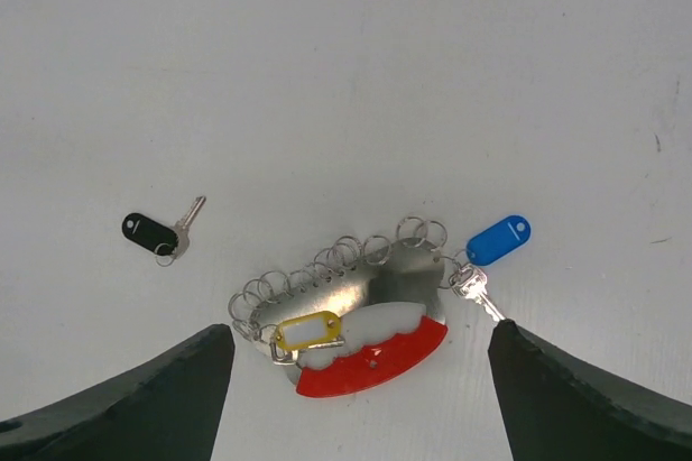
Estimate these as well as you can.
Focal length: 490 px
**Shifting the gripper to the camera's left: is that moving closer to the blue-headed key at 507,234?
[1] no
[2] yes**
[1]

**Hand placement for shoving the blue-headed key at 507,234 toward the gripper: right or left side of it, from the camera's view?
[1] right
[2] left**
[1]

